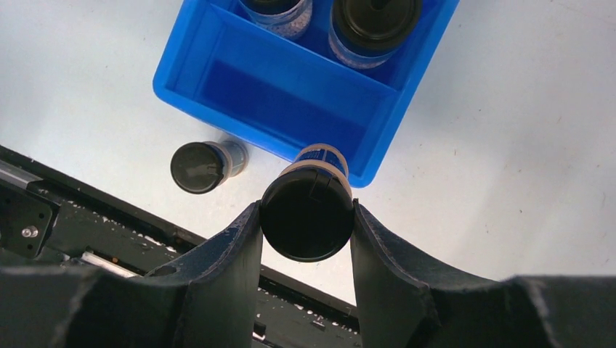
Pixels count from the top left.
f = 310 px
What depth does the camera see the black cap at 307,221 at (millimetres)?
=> About 132 mm
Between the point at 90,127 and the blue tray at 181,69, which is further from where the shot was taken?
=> The point at 90,127
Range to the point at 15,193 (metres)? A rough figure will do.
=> About 0.35 m
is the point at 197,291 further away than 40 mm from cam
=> Yes
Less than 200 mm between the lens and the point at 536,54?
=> No
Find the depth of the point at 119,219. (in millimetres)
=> About 361 mm
